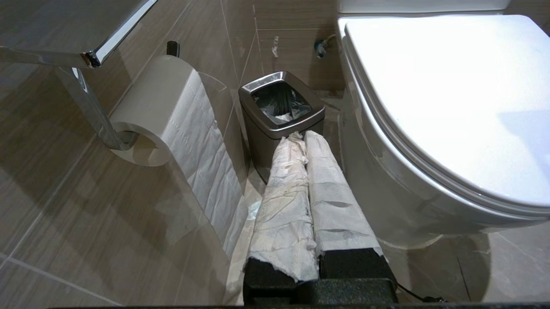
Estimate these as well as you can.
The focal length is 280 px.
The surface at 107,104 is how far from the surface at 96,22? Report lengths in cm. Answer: I get 15.8 centimetres.
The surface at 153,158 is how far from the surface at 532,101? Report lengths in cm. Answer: I get 57.6 centimetres.
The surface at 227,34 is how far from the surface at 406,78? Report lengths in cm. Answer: I get 43.4 centimetres.
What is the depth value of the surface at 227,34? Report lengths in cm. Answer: 69.1 centimetres from the camera.
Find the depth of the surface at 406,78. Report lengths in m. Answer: The camera is 0.502 metres from the surface at 406,78.
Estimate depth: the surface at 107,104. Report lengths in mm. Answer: The surface at 107,104 sits about 300 millimetres away.
